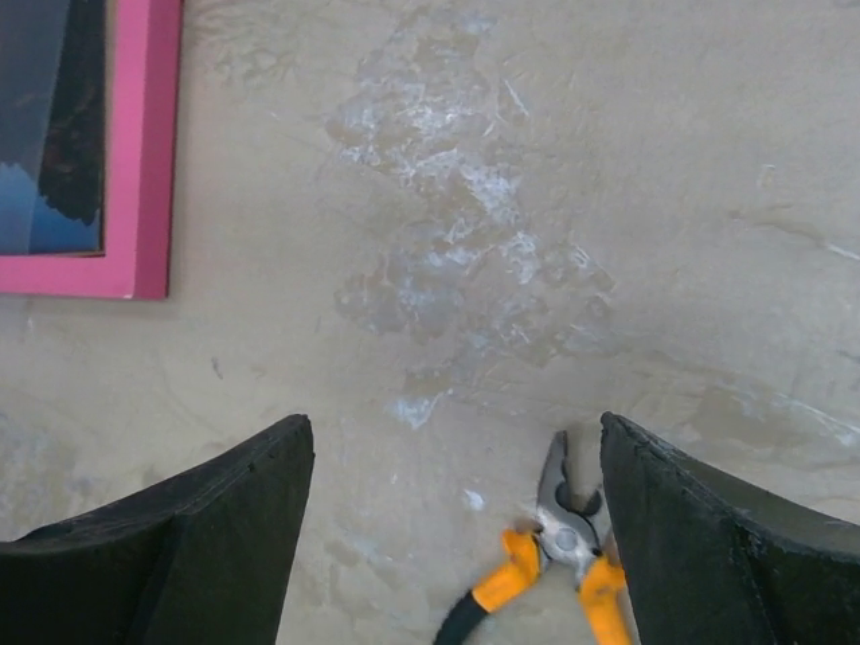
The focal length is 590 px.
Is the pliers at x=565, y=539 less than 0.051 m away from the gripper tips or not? No
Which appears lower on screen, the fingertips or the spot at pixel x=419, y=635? The spot at pixel x=419, y=635
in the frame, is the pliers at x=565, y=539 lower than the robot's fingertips Yes
